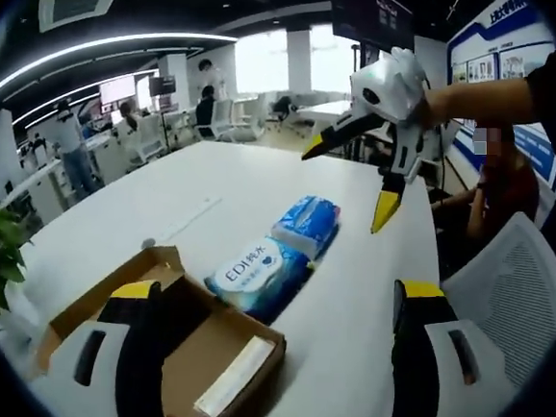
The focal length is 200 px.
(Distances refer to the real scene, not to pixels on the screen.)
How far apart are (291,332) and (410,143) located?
0.289 m

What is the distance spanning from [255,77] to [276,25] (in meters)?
1.614

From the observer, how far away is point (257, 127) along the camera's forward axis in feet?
7.441

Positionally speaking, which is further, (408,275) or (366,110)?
(408,275)

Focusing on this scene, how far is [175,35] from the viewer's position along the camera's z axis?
9.630ft

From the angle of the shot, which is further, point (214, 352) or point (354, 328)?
point (354, 328)

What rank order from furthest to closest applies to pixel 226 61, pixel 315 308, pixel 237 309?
1. pixel 226 61
2. pixel 315 308
3. pixel 237 309

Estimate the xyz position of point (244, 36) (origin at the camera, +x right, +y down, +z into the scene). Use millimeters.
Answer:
(-915, -4762, 4098)

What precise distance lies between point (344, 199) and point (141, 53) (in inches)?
249.67

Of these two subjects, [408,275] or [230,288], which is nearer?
[230,288]

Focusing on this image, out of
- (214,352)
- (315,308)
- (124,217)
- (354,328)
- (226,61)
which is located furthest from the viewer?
(226,61)

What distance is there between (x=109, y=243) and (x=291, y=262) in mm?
473

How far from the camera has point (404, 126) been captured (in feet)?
0.611

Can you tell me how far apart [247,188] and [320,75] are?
4.775 meters

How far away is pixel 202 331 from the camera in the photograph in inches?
9.86

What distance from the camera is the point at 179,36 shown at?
3.052 m

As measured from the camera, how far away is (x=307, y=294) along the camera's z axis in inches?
12.25

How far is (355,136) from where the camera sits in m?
0.264

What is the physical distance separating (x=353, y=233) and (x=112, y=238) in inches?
24.12

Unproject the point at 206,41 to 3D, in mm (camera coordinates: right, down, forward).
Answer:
(-2084, -4796, 4159)

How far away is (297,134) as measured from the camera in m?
3.887

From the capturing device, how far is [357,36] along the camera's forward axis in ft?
1.815

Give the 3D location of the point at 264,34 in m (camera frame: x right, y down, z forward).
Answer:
(-0.357, -4.602, 3.928)
